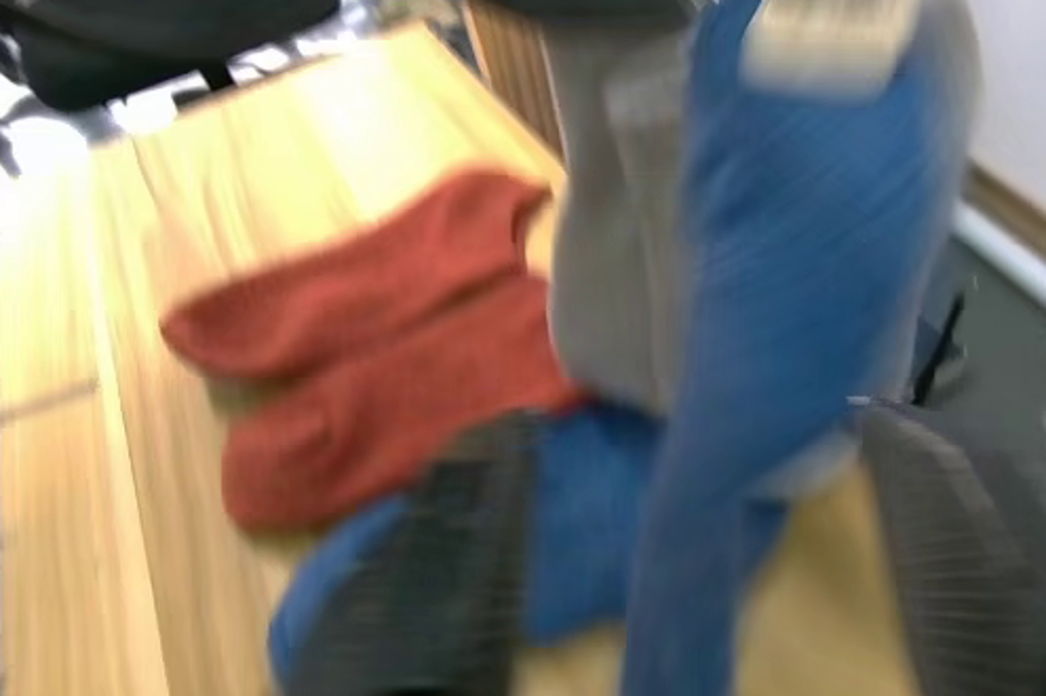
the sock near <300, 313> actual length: 186 mm
